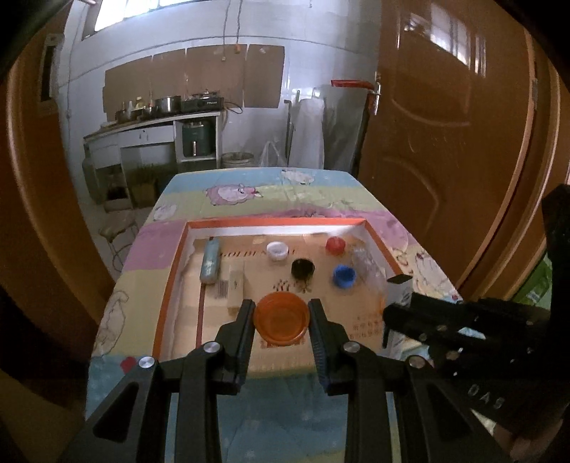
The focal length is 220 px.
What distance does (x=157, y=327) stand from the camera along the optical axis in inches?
7.08

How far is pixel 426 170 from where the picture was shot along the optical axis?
615 millimetres

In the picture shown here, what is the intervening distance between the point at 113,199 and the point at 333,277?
207.6 centimetres

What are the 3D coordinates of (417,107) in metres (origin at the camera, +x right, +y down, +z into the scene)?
(0.510, -0.538, 0.578)

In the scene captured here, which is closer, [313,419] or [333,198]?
[313,419]

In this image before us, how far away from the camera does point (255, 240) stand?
1.114 feet

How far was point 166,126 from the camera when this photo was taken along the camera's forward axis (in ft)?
4.061

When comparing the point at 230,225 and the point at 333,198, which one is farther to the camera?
the point at 333,198

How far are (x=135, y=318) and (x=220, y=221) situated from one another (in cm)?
19.0

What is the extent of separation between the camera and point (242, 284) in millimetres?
246

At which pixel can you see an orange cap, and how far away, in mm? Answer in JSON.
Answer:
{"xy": [281, 322], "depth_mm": 110}

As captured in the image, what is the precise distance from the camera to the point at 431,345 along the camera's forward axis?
9.5cm

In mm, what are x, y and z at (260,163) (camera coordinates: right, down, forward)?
(-141, -537, 1297)

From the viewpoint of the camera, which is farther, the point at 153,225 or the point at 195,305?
the point at 153,225

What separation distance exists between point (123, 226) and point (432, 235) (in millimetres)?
1441

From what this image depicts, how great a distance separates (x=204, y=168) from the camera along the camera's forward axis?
159.4cm

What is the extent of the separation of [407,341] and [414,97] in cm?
86.8

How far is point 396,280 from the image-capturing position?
14.5 cm
